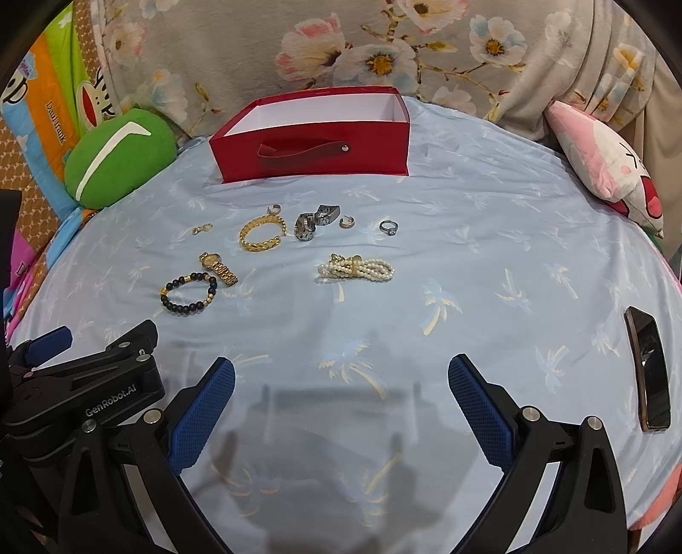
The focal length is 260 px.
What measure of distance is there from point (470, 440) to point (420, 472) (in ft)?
0.135

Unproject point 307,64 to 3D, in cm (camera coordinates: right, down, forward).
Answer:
(-8.6, -55.0, 48.1)

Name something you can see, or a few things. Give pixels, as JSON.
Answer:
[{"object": "dark phone", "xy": [648, 368]}]

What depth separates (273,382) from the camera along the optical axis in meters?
0.182

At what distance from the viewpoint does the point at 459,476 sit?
0.127 metres

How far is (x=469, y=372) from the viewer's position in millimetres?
93

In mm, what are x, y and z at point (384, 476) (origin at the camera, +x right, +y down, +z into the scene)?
(26, 119, 134)

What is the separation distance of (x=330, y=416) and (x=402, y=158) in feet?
1.195

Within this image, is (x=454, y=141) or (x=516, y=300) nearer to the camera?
(x=516, y=300)

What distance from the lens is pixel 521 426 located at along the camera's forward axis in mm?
60

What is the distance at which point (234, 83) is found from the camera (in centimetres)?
49.8

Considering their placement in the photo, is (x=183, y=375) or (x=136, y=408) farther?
(x=183, y=375)

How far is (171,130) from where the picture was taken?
1.841ft

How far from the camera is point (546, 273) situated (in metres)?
0.237

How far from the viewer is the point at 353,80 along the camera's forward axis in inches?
20.72

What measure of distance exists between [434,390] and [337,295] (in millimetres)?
116

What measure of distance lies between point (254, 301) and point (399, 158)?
301 mm

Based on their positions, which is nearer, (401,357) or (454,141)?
(401,357)
